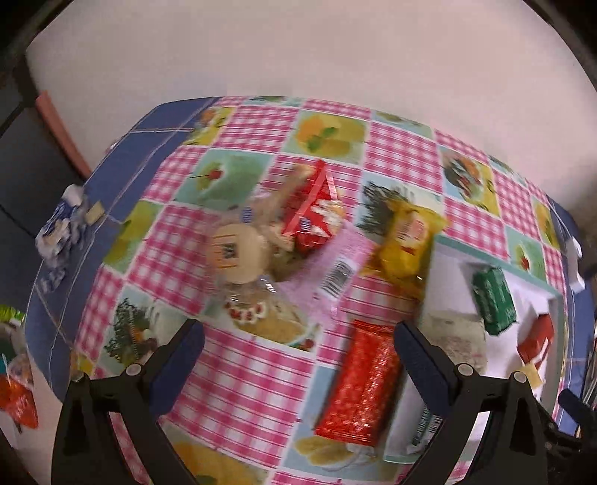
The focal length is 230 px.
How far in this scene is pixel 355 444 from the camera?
0.517 feet

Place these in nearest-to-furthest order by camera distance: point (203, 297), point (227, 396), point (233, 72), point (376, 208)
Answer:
point (227, 396) < point (203, 297) < point (376, 208) < point (233, 72)

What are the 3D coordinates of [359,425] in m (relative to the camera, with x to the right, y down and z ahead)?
(0.056, 0.153, 0.160)

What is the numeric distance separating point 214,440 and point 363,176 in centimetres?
35.9

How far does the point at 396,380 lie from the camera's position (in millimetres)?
174

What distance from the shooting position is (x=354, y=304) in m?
0.219

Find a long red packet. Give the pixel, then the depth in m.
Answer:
(364, 381), 0.177 m

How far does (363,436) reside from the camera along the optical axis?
0.155 m

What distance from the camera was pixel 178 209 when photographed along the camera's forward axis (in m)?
0.279

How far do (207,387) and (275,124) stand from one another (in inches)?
15.29

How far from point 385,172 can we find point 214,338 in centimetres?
29.9

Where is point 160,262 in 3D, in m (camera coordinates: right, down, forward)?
(-0.169, 0.008, 0.246)

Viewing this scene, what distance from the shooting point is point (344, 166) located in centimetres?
29.6

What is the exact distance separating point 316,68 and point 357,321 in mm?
425

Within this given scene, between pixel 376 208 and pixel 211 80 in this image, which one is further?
pixel 211 80

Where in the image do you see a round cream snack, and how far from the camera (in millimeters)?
(237, 254), 198 millimeters

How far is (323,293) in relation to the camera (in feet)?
0.628

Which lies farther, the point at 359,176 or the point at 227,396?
the point at 359,176

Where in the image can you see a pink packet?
(336, 272)

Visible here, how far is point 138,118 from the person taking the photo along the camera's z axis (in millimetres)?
509

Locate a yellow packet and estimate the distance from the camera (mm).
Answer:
[407,243], 194 mm

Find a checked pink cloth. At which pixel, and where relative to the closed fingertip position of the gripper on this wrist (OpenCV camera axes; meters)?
(239,377), offset (-0.055, 0.081, 0.061)
